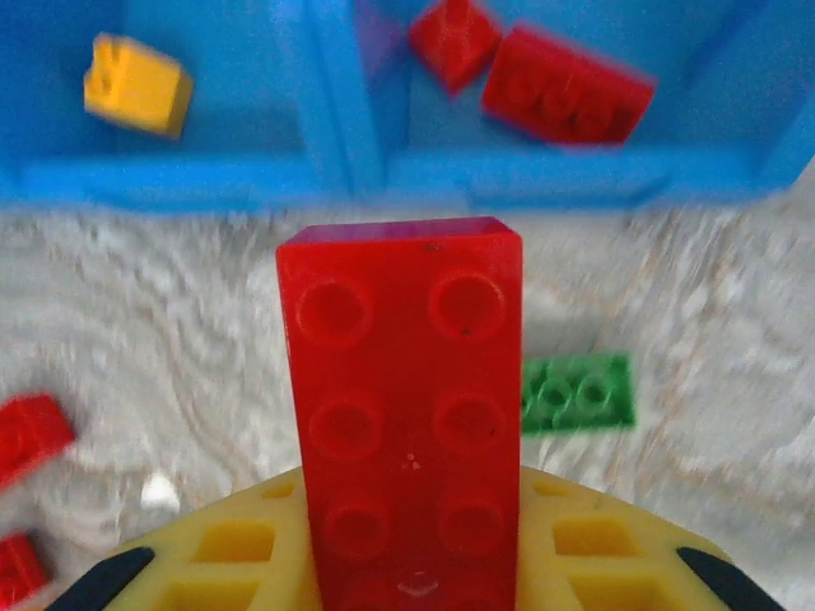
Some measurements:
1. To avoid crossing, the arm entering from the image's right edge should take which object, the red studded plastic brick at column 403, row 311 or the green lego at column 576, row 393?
the green lego
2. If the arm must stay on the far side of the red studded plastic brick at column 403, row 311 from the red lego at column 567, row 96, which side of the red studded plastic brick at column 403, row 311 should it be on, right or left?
left
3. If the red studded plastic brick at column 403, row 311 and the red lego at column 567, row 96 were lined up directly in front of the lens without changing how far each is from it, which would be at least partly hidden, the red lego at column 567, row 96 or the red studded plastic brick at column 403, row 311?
the red lego
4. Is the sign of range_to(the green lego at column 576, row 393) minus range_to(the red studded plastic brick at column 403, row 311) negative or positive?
positive
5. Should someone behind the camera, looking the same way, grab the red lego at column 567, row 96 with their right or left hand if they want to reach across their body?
left
